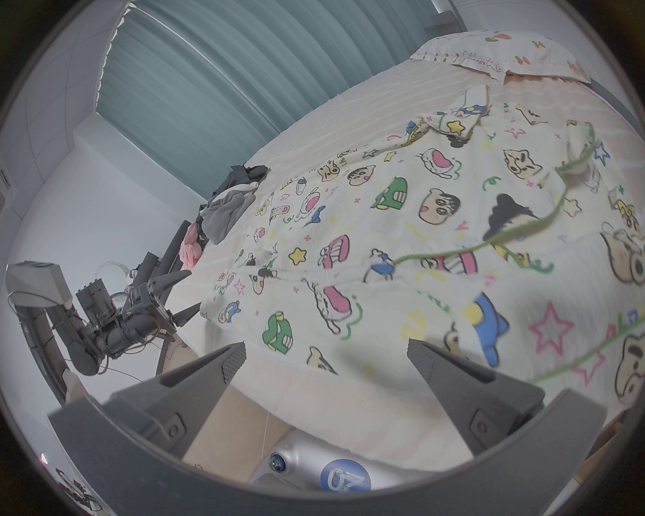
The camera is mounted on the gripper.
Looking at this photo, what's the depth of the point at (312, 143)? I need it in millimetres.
~480 millimetres

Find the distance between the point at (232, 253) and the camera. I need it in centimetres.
~40.9 centimetres

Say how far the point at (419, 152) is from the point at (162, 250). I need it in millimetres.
~2877 millimetres

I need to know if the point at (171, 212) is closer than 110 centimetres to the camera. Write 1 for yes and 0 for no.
0

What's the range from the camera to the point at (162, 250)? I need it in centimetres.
~187.4 centimetres

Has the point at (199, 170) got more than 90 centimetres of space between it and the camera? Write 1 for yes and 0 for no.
1

